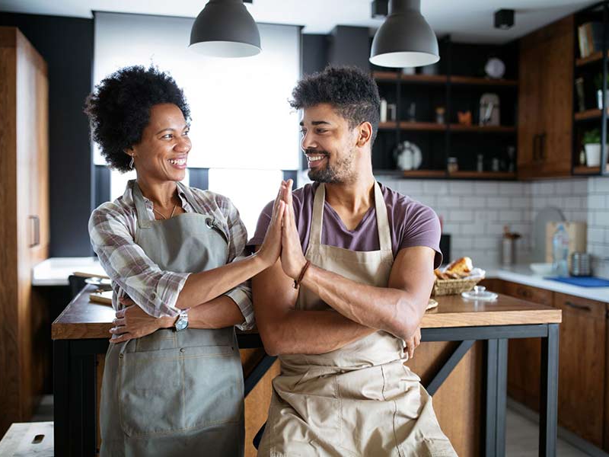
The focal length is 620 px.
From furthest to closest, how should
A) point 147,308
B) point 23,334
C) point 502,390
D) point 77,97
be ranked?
1. point 77,97
2. point 23,334
3. point 502,390
4. point 147,308

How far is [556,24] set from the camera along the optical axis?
4687mm

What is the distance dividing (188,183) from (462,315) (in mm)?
3294

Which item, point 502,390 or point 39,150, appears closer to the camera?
point 502,390

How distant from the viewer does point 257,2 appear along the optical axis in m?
4.39

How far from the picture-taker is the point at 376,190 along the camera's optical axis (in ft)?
6.65

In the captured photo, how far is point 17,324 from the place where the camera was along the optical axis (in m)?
3.89

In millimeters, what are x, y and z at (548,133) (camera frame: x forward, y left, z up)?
(4785, -1896, 736)

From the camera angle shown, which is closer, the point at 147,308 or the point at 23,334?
the point at 147,308

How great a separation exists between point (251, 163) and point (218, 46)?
2100 mm

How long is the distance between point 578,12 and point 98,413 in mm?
4143

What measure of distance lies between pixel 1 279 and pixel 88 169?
1303 mm

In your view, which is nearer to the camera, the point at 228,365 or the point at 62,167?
the point at 228,365

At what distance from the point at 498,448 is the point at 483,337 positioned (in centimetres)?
61

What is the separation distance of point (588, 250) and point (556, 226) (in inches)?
17.2

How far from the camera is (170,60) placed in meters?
4.89

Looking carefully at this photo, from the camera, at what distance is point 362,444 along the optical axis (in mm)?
1825

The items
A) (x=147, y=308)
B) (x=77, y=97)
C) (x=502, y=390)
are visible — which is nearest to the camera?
(x=147, y=308)

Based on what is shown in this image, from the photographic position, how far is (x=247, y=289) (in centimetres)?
189

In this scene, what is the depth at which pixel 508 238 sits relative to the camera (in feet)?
17.3

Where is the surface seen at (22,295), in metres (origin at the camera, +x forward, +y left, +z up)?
(3.97, 1.81, -0.43)

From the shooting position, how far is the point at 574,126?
4.47 m

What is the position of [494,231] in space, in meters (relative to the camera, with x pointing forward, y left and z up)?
(5.43, -1.67, -0.03)
